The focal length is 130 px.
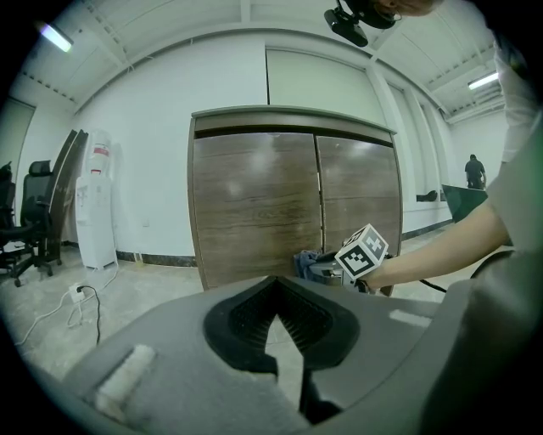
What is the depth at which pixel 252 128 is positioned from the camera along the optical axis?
12.97 inches

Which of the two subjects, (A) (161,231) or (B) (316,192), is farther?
(A) (161,231)

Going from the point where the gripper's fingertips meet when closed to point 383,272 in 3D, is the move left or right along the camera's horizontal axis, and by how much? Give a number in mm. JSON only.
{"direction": "right", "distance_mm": 215}

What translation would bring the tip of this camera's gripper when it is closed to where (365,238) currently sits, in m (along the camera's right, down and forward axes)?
(0.166, -0.012, 0.095)

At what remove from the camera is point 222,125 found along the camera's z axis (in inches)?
12.33

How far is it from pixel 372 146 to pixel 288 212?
0.406m

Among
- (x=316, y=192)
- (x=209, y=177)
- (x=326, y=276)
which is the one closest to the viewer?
(x=326, y=276)

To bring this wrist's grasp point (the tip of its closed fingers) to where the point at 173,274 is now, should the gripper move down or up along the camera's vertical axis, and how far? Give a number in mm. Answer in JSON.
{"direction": "down", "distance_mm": 373}

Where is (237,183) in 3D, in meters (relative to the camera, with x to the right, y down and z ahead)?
(-0.091, -0.088, 0.331)

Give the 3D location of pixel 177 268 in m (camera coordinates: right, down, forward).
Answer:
(-0.745, 0.414, 0.836)

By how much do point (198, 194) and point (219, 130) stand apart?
0.196 meters

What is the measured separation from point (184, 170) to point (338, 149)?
974 millimetres

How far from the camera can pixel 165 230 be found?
32.68 inches

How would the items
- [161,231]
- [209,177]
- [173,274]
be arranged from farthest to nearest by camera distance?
[161,231] > [173,274] > [209,177]

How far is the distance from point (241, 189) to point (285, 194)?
4.75 inches

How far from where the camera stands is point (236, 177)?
329 mm

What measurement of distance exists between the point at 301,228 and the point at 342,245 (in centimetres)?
15.1

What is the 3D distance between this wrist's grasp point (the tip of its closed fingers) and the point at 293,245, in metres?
0.256

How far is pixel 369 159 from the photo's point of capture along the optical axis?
0.362m

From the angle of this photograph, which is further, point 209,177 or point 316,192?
point 316,192

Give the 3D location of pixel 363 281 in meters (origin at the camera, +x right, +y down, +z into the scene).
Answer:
(0.200, 0.144, 0.226)

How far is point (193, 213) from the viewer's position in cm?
32.2

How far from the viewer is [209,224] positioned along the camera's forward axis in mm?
329

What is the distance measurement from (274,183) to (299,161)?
0.099m

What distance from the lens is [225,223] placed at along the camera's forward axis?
334mm

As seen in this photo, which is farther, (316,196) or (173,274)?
(173,274)

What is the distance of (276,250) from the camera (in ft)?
1.161
